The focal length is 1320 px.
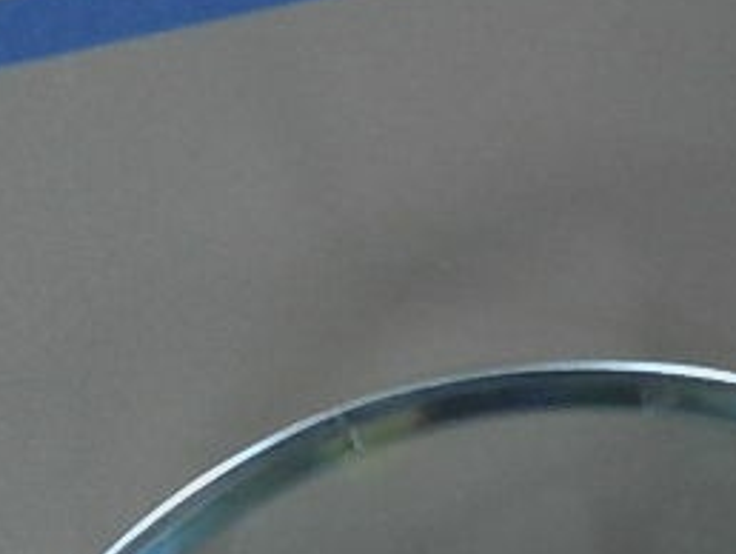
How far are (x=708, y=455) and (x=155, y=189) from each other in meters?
0.09

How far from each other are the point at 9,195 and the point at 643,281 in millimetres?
96

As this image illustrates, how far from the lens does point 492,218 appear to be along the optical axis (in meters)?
0.20

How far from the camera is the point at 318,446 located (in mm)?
194

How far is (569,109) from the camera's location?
0.20 m

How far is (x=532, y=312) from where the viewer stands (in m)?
0.20

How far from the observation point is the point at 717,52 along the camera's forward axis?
0.637ft

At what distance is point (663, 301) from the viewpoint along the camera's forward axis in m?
0.20

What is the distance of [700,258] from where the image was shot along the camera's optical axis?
0.642ft

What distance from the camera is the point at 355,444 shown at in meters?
0.20

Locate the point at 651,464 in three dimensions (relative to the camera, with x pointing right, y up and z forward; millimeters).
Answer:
(41, -27, 189)

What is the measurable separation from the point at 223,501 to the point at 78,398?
30 millimetres

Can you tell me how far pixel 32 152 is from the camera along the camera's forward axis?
206 mm

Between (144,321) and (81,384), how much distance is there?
0.54 inches

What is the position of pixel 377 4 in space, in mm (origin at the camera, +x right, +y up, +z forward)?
(2, 40, 199)

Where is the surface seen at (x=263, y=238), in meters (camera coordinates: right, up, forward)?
(-0.015, 0.006, 0.203)

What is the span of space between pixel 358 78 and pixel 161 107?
3.0 cm

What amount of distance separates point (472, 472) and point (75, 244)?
0.227 ft
